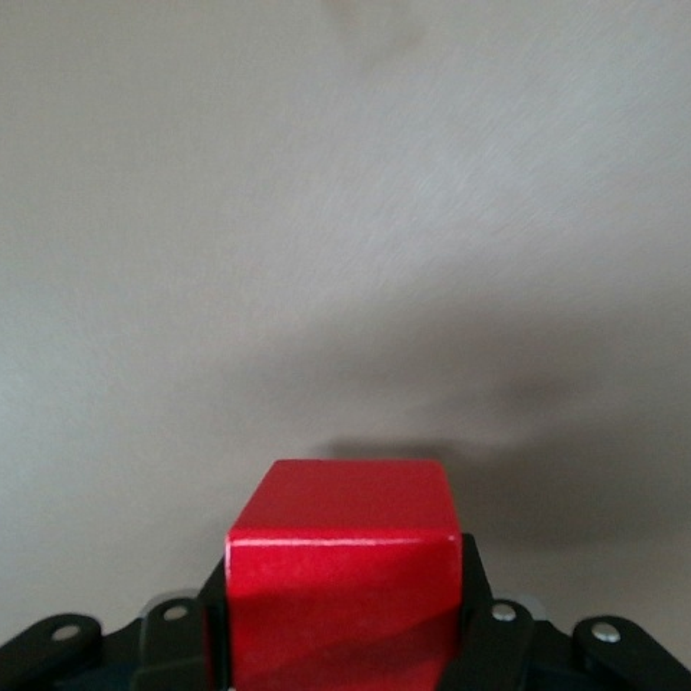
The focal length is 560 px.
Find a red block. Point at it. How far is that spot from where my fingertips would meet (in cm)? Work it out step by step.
Where the fingertips would meet: pixel (353, 562), depth ≈ 16.4 cm
Red block: pixel (344, 560), depth ≈ 11.5 cm
Forward = object depth − fingertip depth = 11.5 − 16.4 = -4.9 cm
Right of the fingertips ≈ 0.1 cm
Down from the fingertips ≈ -1.9 cm
Distance = √(forward² + right² + down²) = √((-4.9)² + 0.1² + (-1.9)²) = 5.3 cm
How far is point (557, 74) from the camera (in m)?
0.165
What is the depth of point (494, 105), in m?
0.169
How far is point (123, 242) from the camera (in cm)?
19.3
